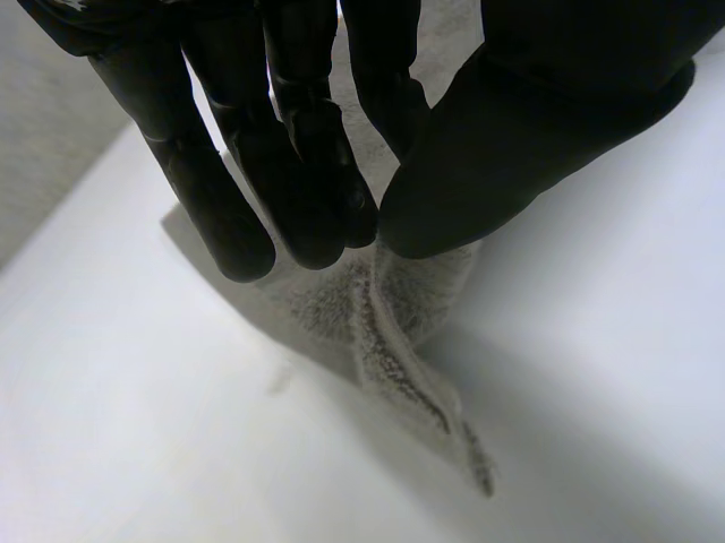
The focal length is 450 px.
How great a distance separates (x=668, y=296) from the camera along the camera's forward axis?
22.4cm

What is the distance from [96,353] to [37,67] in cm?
42.4

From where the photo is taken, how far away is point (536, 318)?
0.811ft

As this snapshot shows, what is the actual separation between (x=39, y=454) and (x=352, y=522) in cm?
29.7

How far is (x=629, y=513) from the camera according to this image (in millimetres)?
194

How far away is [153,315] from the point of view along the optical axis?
0.392 m

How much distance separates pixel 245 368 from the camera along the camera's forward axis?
12.62 inches

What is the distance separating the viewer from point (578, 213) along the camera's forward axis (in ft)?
0.869

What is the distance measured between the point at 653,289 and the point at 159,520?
0.332 m

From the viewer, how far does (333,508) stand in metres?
0.248

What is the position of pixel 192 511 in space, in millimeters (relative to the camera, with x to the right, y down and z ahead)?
(-111, 153, 285)

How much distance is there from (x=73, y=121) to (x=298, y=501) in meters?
0.623

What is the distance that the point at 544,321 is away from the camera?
0.803 ft

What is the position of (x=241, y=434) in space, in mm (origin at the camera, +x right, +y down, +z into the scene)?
(-81, 107, 295)

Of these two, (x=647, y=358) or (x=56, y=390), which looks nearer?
(x=647, y=358)

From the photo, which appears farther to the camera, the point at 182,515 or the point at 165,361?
the point at 165,361

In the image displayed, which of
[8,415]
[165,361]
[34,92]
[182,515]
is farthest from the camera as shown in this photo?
[34,92]

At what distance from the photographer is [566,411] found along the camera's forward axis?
0.725ft

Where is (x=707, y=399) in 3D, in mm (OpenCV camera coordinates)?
(156, 57, 199)

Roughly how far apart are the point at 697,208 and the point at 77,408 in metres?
0.471

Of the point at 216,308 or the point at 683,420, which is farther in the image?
the point at 216,308

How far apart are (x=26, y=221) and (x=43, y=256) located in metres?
0.098

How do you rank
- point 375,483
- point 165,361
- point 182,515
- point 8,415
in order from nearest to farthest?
1. point 375,483
2. point 182,515
3. point 165,361
4. point 8,415
